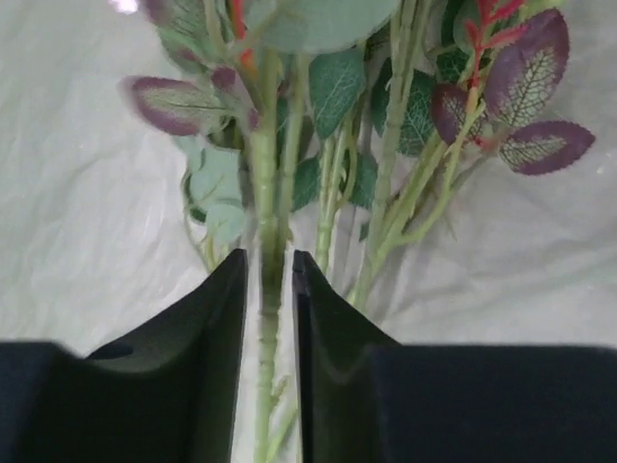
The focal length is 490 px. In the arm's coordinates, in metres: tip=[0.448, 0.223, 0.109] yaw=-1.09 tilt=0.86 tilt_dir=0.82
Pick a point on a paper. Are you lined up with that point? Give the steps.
Paper: at (608, 252)
Going straight down, the gripper lands at: (330, 234)
Offset right in the image: about 0.107 m
Offset up in the image: about -0.004 m
Image right, in the arm's axes = (cos(yaw), sin(yaw)) = (cos(-1.09), sin(-1.09)) = (0.462, -0.887)
Image up, in the arm's axes = (-sin(yaw), cos(yaw)) = (0.887, 0.462)
Move = offset right * image right + offset up * image up = 0.107 * (0.462, -0.887) + (-0.004) * (0.887, 0.462) = (0.046, -0.097) m
Target = tip + move = (0.448, 0.223) + (0.046, -0.097) = (0.494, 0.126) m
Length of the move = sqrt(0.046^2 + (-0.097)^2) = 0.107 m
Lined up (within 0.02 m)? 0.107 >= 0.02, so no
